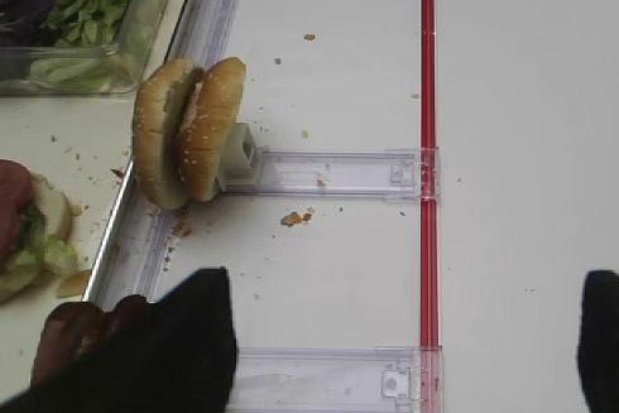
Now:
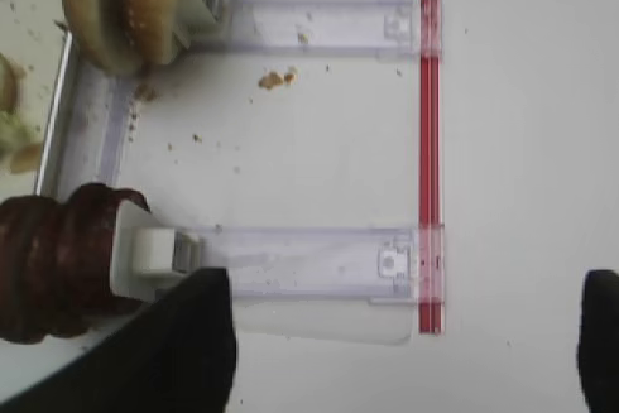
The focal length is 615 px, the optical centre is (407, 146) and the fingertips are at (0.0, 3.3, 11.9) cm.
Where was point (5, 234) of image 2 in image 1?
[61, 328]
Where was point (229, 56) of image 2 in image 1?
[257, 198]
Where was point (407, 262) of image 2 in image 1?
[408, 383]
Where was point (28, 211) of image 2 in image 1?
[81, 312]
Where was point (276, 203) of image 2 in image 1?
[290, 327]
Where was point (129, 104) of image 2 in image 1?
[167, 239]
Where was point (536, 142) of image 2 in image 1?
[523, 274]
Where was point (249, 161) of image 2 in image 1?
[268, 289]
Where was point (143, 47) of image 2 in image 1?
[190, 183]
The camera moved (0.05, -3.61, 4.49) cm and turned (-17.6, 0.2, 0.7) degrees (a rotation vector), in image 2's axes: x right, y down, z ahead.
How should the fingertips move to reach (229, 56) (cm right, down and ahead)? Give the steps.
In image 1: (257, 198)
Lens distortion: small
With the camera's turn undone = (257, 198) rotated by (17.6, -0.2, -0.7) degrees = (251, 9)
Parallax in y = 9 - 56 = -47 px
Pixels from centre = 9 - 146 = -137 px
Depth = (focal length * move down - pixels from centre * move ahead) / parallax = (615 * (-3.61) - (-137) * 4.49) / (-47) = (-2220.15 - (-615.13)) / (-47) = -1605.02 / (-47) = 34.1 cm
Right of the camera = (x - centre x) * depth / focal length = (229 - 407) * 34.1 / 615 = -9.9 cm
Down from the camera = (y - centre y) * depth / focal length = (56 - 146) * 34.1 / 615 = -5.0 cm
From the fingertips = (right, down, depth) - fingertips = (-9.9, -5.0, 34.1) - (0.0, 3.3, 11.9) = (-9.9, -8.3, 22.2) cm
Between the fingers? no
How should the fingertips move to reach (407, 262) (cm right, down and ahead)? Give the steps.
In image 1: (408, 383)
Lens distortion: small
With the camera's turn undone = (408, 383) rotated by (17.6, -0.2, -0.7) degrees = (407, 183)
Parallax in y = 183 - 262 = -79 px
Pixels from centre = 183 - 146 = 37 px
Depth = (focal length * move down - pixels from centre * move ahead) / parallax = (615 * (-3.61) - 37 * 4.49) / (-79) = (-2220.15 - 166.13) / (-79) = -2386.28 / (-79) = 30.2 cm
Right of the camera = (x - centre x) * depth / focal length = (407 - 407) * 30.2 / 615 = 0.0 cm
Down from the camera = (y - centre y) * depth / focal length = (262 - 146) * 30.2 / 615 = 5.7 cm
From the fingertips = (right, down, depth) - fingertips = (0.0, 5.7, 30.2) - (0.0, 3.3, 11.9) = (0.0, 2.4, 18.3) cm
Between the fingers? no
